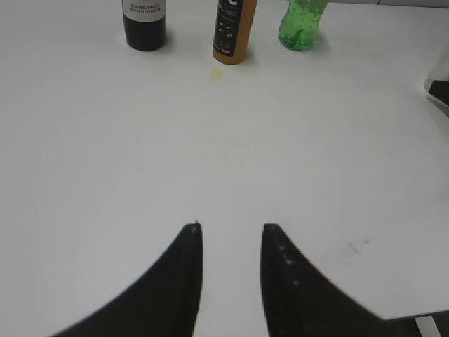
Along the approach axis only, how far from the fingertips to the bottle located at <144, 15> (mm)? Tell me briefly.

Approx. 411 millimeters.

Move the end effector until it points at the bottle located at <144, 15> — how far in each direction, sideways and vertical (mm)? Answer in a sentence.

Adjust 118 millimeters to the left and 89 millimeters up.

